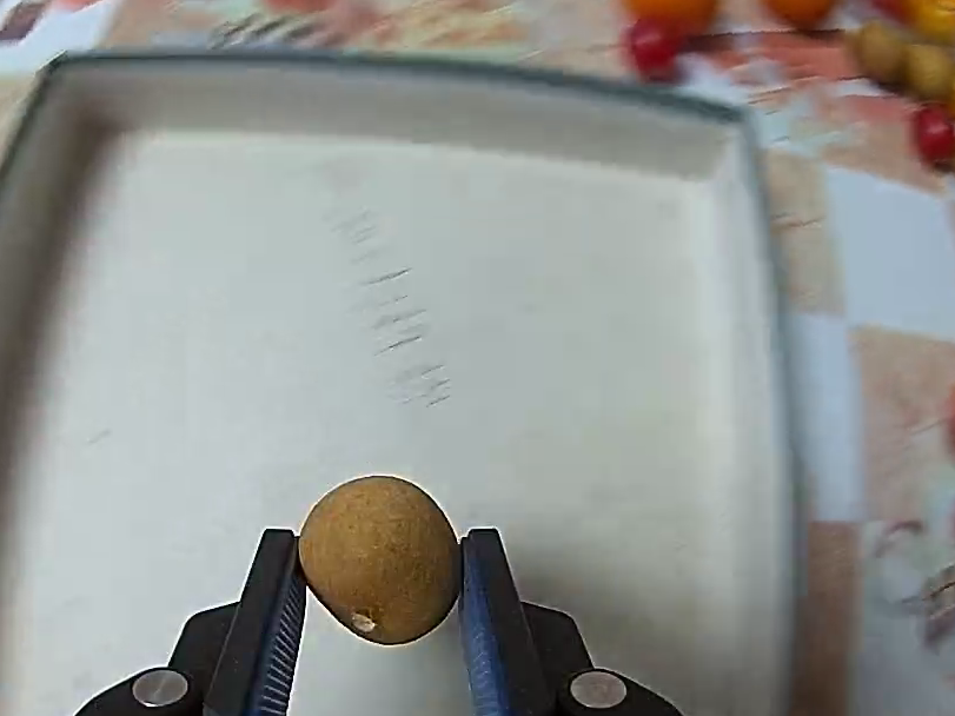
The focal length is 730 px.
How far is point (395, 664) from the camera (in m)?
0.162
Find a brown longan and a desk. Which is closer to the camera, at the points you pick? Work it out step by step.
Brown longan: pixel (377, 559), depth: about 10.8 cm
Desk: pixel (916, 384), depth: about 19.0 cm
Compare the depths: 10.8 < 19.0
Closer to the camera: brown longan
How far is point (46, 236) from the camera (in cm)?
20.2
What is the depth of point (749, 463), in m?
0.170
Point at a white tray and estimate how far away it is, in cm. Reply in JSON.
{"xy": [756, 313], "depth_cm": 17.4}
